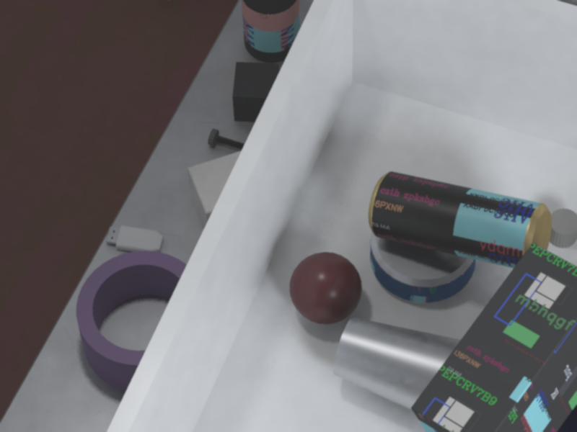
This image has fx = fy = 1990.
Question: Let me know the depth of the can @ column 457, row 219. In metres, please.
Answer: 1.51

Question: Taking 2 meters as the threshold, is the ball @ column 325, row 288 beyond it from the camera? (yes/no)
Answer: no

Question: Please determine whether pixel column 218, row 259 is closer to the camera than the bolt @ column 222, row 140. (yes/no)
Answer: yes

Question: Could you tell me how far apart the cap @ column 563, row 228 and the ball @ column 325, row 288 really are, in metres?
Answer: 0.21

